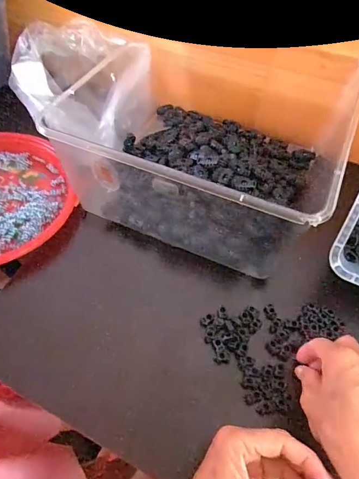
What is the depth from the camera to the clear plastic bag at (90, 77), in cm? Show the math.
Edge pixels: (8, 82), (150, 82)
Physical size parallel to the image plane ≈ 21.8 cm
Size in pixels = 150 − 8 = 142 px
Focal length ≈ 370 px
Distance = focal length × physical size ÷ size in pixels = 370 × 21.8 ÷ 142 = 56.8 cm
